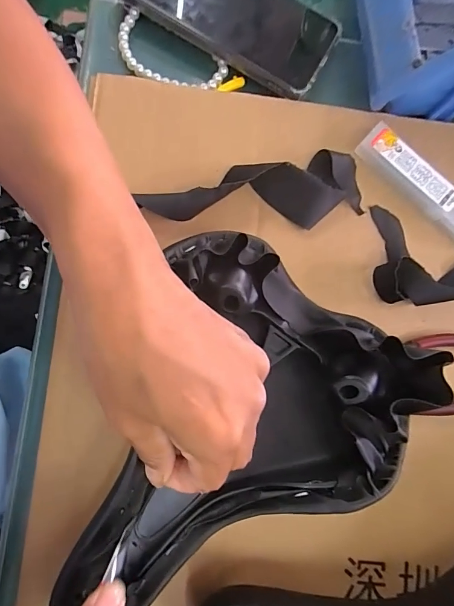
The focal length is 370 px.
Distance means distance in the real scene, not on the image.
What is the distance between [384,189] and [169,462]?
244 mm

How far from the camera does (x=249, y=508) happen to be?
193 millimetres

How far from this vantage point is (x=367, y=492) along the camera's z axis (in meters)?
0.191

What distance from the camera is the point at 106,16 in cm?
29.9

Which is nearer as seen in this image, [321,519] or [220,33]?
[321,519]

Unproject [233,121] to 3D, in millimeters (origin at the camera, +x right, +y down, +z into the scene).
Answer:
(0, -129, 288)

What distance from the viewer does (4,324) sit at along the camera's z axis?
36.3cm

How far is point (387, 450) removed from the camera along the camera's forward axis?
0.211 meters

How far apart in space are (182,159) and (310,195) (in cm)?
9.3

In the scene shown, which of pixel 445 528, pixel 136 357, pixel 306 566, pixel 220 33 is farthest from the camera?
pixel 220 33

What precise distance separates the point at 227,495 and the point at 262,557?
3.00 inches

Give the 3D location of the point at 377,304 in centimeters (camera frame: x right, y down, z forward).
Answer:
(10.2, 0.5, 28.2)

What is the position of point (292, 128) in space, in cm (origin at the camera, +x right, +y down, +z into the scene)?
(4.3, -12.3, 29.5)

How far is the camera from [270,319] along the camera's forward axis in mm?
223

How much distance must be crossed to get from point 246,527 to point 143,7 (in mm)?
379

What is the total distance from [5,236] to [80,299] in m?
0.955

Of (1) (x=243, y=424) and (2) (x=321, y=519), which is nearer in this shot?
(1) (x=243, y=424)

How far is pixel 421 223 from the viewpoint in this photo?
301 millimetres

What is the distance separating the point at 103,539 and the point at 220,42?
1.121 ft

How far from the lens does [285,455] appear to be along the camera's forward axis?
0.210 meters

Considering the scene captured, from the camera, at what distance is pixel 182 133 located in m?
0.274

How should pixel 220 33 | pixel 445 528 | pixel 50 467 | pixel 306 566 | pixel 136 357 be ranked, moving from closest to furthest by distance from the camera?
pixel 136 357, pixel 50 467, pixel 306 566, pixel 445 528, pixel 220 33

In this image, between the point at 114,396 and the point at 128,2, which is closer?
the point at 114,396
